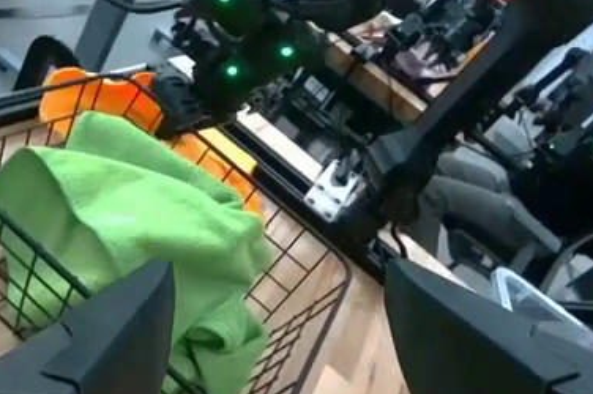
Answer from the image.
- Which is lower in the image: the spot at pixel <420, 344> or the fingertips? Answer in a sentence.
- The spot at pixel <420, 344> is lower in the image.
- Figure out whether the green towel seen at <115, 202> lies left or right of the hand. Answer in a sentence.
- The green towel seen at <115, 202> lies to the gripper's left.
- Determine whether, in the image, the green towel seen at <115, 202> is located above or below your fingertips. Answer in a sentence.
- In the image, the green towel seen at <115, 202> is above the fingertips.
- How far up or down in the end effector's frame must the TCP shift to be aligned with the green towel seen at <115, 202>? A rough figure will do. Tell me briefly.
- Shift 0.08 m down.
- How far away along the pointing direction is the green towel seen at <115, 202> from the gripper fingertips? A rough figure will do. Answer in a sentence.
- The remaining forward travel before the fingers are even with the green towel seen at <115, 202> is 0.25 m.
